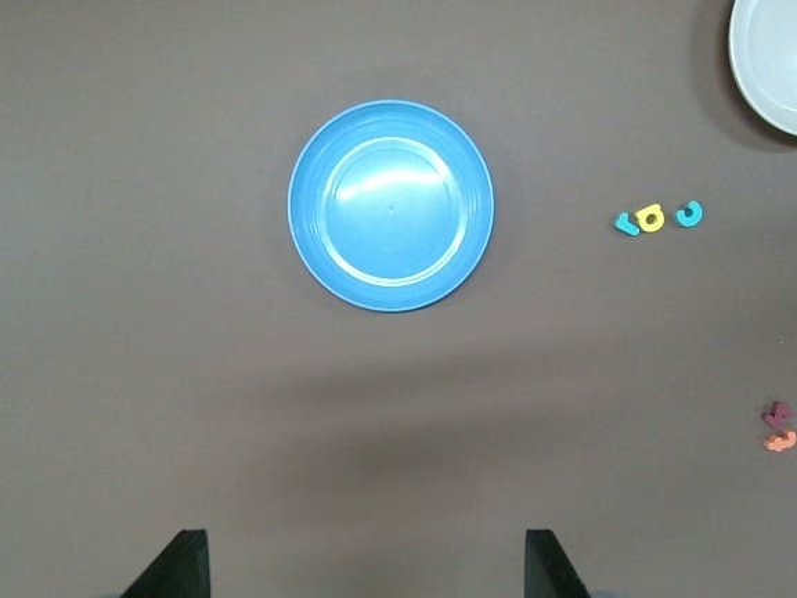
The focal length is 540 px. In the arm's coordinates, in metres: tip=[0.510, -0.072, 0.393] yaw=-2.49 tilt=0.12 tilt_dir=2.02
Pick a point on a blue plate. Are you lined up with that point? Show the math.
Blue plate: pixel (390, 193)
Where the gripper would land: (401, 318)
Offset right in the image ≈ -0.009 m
Offset up in the image ≈ 0.126 m
Image right, in the arm's axes = (cos(yaw), sin(yaw)) = (cos(-2.49), sin(-2.49)) = (-0.795, -0.606)
Image up, in the arm's axes = (-sin(yaw), cos(yaw)) = (0.606, -0.795)
Move = offset right × image right + offset up × image up = -0.009 × (-0.795, -0.606) + 0.126 × (0.606, -0.795) = (0.084, -0.095) m
Goal = tip + move = (0.510, -0.072) + (0.084, -0.095) = (0.594, -0.167) m
Distance to move = √(0.084² + (-0.095)²) = 0.127 m
Lined up (within 0.02 m)? 0.127 ≥ 0.02, so no
